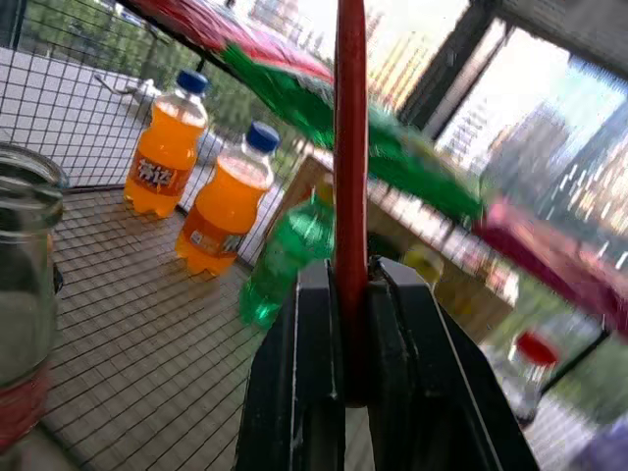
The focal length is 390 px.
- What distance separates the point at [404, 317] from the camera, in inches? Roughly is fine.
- 3 in
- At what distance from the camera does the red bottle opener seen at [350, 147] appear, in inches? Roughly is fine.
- 3 in
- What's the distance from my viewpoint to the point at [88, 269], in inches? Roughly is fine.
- 13 in
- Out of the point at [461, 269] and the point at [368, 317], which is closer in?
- the point at [368, 317]
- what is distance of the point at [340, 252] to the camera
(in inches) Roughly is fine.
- 3 in
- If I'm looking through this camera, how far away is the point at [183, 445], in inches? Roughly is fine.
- 10 in
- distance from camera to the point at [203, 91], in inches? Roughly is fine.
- 16 in
